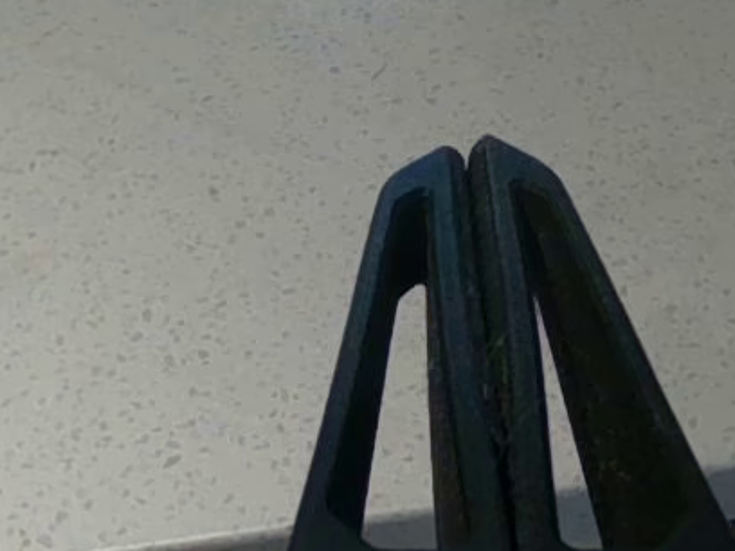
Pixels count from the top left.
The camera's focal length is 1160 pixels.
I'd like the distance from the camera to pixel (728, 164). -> About 42.3 cm
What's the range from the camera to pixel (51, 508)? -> About 36.3 cm
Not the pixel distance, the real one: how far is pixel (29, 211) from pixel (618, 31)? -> About 24.8 cm
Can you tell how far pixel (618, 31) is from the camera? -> About 47.7 cm
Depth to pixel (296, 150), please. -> About 45.2 cm
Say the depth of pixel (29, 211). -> About 44.5 cm
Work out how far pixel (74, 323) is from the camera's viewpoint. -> About 40.9 cm
